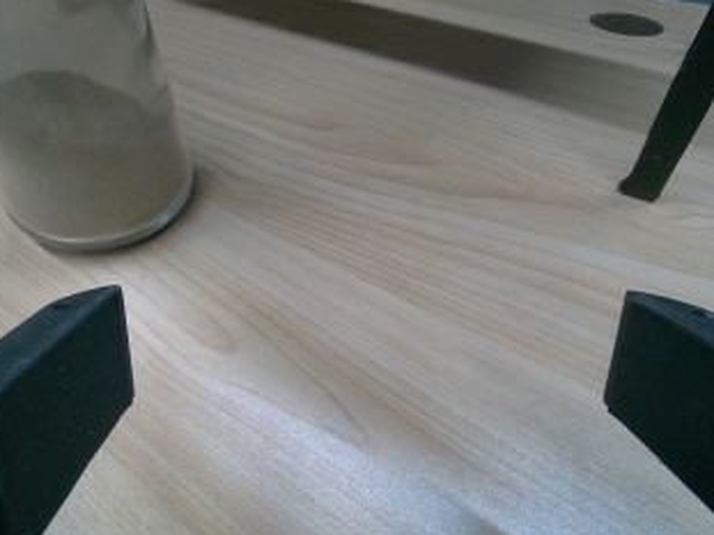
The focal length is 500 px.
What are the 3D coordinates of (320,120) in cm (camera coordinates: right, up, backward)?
(-1.9, 7.4, -25.0)

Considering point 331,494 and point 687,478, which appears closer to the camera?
point 687,478

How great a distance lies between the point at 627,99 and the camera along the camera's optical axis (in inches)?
10.95

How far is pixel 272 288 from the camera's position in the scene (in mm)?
168

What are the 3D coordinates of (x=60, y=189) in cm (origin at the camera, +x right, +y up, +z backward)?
(-9.8, 2.6, -15.8)

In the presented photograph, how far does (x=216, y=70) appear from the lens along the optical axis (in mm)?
288

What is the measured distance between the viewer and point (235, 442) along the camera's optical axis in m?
0.129

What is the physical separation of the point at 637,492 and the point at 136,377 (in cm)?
13.5

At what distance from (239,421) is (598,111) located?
240 mm

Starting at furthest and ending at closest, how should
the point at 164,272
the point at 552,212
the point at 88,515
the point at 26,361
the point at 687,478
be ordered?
the point at 552,212 → the point at 164,272 → the point at 88,515 → the point at 687,478 → the point at 26,361

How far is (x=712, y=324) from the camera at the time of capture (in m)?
0.080

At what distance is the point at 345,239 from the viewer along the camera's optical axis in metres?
0.188

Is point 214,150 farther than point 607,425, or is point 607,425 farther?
point 214,150

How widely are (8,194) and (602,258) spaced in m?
0.212

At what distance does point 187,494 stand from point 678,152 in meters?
0.203

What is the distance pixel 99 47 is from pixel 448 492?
155 millimetres

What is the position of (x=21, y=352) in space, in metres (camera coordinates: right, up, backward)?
(-0.044, -0.011, -0.062)

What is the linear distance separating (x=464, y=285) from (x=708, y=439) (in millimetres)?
100

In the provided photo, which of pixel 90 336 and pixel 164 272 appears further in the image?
pixel 164 272

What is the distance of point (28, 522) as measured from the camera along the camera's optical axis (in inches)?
2.29

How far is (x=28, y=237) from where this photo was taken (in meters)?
0.180

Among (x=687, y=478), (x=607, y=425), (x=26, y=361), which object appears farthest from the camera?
(x=607, y=425)

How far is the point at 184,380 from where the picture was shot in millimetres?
141
